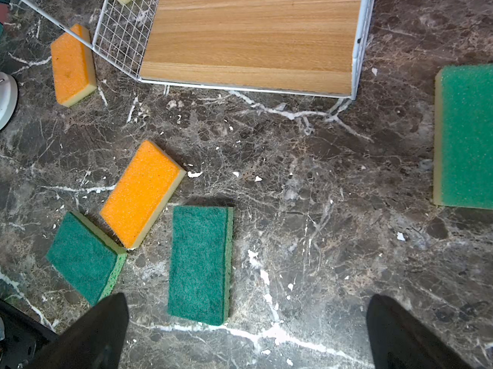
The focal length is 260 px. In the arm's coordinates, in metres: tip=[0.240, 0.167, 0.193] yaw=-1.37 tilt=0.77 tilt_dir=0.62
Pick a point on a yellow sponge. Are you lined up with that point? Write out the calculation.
Yellow sponge: at (153, 176)
Spot straight below the gripper: (310, 256)
Gap right in the image ≈ -0.189 m
Gap up in the image ≈ 0.084 m
Image right, in the arm's axes = (cos(yaw), sin(yaw)) = (cos(-1.37), sin(-1.37)) = (0.199, -0.980)
Image up, in the arm's axes = (-sin(yaw), cos(yaw)) = (0.980, 0.199)
Move = gap right · image right + gap up · image up = -0.189 · (0.199, -0.980) + 0.084 · (0.980, 0.199) = (0.045, 0.202) m
Goal = tip + move = (0.240, 0.167) + (0.045, 0.202) = (0.285, 0.369) m
Length of the move = √(0.045² + 0.202²) = 0.207 m
Lined up (within 0.02 m)? 0.207 ≥ 0.02, so no
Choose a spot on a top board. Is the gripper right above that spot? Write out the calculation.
Top board: at (256, 17)
Spot straight below the gripper: (310, 256)
Gap right in the image ≈ -0.049 m
Gap up in the image ≈ 0.265 m
Image right, in the arm's axes = (cos(yaw), sin(yaw)) = (cos(-1.37), sin(-1.37)) = (0.199, -0.980)
Image up, in the arm's axes = (-sin(yaw), cos(yaw)) = (0.980, 0.199)
Move = gap right · image right + gap up · image up = -0.049 · (0.199, -0.980) + 0.265 · (0.980, 0.199) = (0.250, 0.101) m
Goal = tip + move = (0.240, 0.167) + (0.250, 0.101) = (0.490, 0.268) m
Length of the move = √(0.250² + 0.101²) = 0.270 m
Lined up (within 0.02 m)? 0.270 ≥ 0.02, so no
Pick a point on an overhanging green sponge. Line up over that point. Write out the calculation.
Overhanging green sponge: at (85, 255)
Spot straight below the gripper: (310, 256)
Gap right in the image ≈ -0.296 m
Gap up in the image ≈ -0.010 m
Image right, in the arm's axes = (cos(yaw), sin(yaw)) = (cos(-1.37), sin(-1.37)) = (0.199, -0.980)
Image up, in the arm's axes = (-sin(yaw), cos(yaw)) = (0.980, 0.199)
Move = gap right · image right + gap up · image up = -0.296 · (0.199, -0.980) + (-0.010) · (0.980, 0.199) = (-0.069, 0.288) m
Goal = tip + move = (0.240, 0.167) + (-0.069, 0.288) = (0.171, 0.455) m
Length of the move = √((-0.069)² + 0.288²) = 0.296 m
Lined up before moving (within 0.02 m)? 0.296 ≥ 0.02, so no
